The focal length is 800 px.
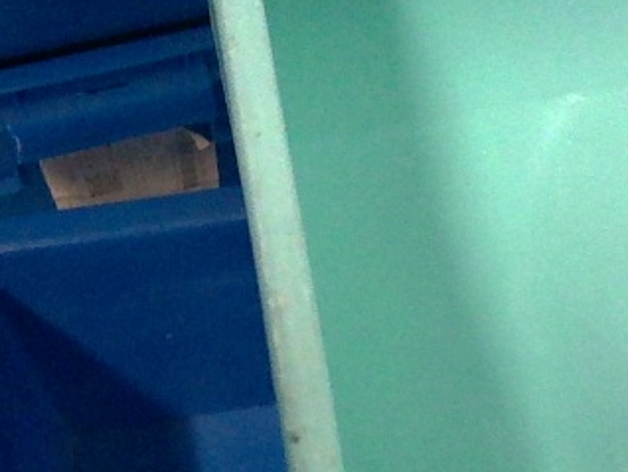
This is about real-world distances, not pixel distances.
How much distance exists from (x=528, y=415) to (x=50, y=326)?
0.720 feet

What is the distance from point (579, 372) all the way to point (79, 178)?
317mm

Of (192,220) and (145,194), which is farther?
(145,194)

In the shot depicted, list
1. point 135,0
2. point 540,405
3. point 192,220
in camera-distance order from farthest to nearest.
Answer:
point 135,0 → point 192,220 → point 540,405

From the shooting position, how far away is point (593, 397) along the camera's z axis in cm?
15.9

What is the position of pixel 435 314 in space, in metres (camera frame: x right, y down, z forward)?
(0.024, 0.016, 0.159)

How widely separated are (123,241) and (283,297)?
22.9 cm

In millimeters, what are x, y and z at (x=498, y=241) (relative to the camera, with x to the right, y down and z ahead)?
(37, 2, 167)

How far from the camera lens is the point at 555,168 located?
0.175 meters

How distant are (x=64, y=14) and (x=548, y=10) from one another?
244mm

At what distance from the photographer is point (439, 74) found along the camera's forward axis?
175 millimetres

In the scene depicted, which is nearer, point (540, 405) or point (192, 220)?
point (540, 405)

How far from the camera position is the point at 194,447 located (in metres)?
0.401

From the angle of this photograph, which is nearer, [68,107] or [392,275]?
[392,275]

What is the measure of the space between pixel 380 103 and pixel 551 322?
57 mm

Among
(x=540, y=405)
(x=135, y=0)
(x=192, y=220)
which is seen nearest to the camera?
(x=540, y=405)

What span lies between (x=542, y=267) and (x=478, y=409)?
3.3 centimetres

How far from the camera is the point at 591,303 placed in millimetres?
166

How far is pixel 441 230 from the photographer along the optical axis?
6.50 inches

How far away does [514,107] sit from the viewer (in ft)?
0.580

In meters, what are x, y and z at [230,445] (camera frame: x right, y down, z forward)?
(-0.043, 0.109, 0.404)

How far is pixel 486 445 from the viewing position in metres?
0.152

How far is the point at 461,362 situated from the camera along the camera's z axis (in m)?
0.156
